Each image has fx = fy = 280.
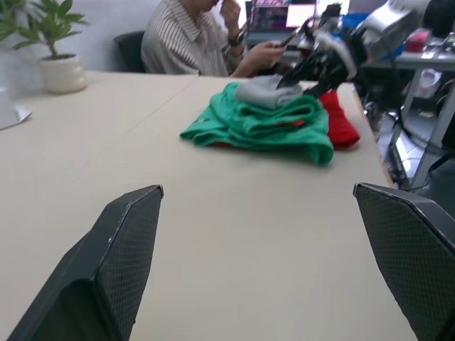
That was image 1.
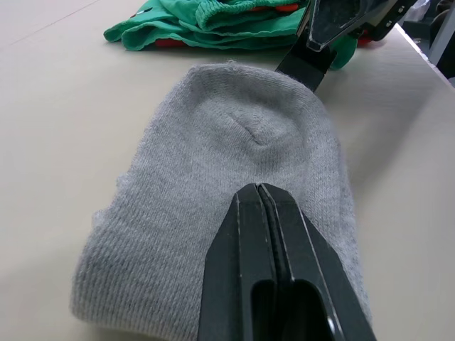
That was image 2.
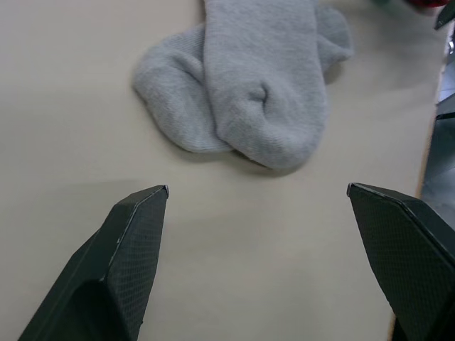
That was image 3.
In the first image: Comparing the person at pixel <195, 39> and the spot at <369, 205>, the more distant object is the person at pixel <195, 39>.
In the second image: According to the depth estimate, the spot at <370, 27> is 5.9 inches from the camera.
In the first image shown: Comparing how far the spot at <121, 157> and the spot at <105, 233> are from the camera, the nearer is the spot at <105, 233>.
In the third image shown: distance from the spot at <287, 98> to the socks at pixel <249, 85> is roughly 0.9 inches
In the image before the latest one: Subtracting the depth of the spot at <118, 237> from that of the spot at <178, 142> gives 1.4 inches.
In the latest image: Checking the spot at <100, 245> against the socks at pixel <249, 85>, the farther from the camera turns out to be the socks at pixel <249, 85>.
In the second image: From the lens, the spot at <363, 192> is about 4.7 inches away.
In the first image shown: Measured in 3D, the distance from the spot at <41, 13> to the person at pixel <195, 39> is 20.9 inches.
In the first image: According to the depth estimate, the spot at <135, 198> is 3.1 inches from the camera.
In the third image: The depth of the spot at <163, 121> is 5.2 inches.
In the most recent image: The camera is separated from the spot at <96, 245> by 2.4 inches.
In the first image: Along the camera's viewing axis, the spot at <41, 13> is 25.5 inches out.
